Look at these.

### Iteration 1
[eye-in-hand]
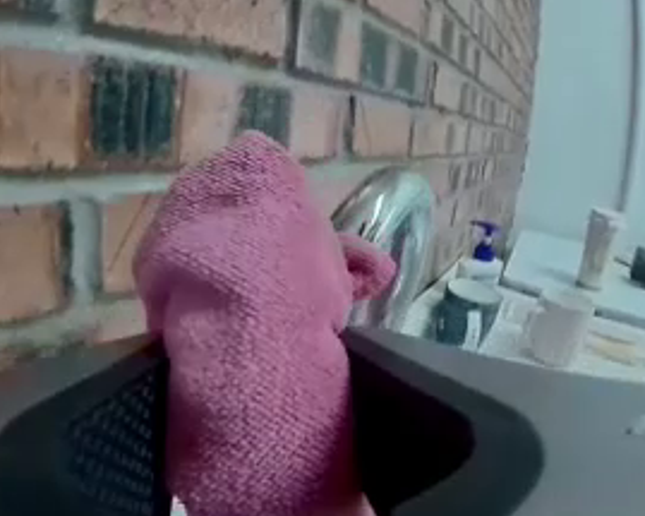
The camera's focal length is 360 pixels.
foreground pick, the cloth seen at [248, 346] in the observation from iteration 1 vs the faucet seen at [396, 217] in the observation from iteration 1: the cloth

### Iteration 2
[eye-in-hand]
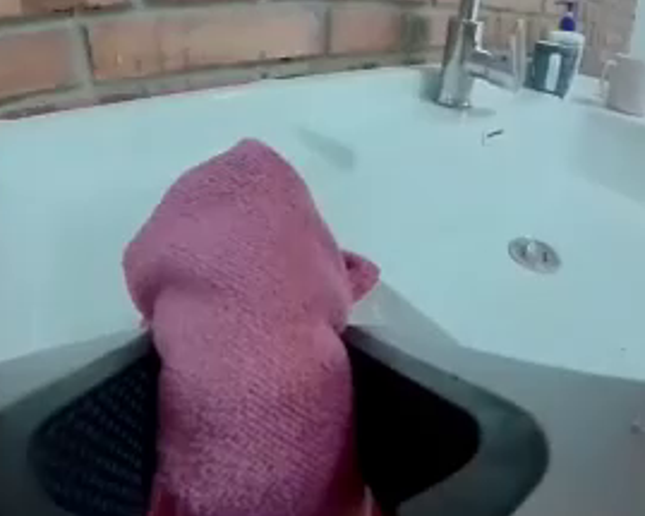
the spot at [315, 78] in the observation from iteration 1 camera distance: 21.2 cm
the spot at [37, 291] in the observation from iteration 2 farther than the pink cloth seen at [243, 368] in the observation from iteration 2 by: 8.0 cm
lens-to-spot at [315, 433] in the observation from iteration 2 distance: 9.4 cm
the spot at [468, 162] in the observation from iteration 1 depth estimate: 58.8 cm
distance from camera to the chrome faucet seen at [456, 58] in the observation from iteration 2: 38.9 cm
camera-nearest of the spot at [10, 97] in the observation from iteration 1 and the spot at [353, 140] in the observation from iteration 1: the spot at [10, 97] in the observation from iteration 1
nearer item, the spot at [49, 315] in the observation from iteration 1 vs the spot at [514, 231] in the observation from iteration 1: the spot at [49, 315] in the observation from iteration 1
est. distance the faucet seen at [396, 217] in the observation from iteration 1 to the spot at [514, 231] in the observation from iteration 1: 139.9 cm
